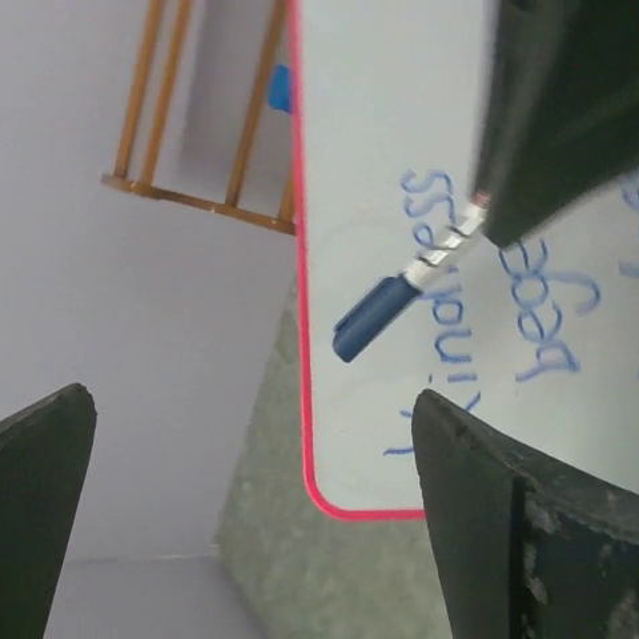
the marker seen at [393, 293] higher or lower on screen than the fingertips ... higher
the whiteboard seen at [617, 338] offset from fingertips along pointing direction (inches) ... 5
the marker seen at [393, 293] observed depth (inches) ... 8
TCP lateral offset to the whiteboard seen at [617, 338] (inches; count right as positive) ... 8
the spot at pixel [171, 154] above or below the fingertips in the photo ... above
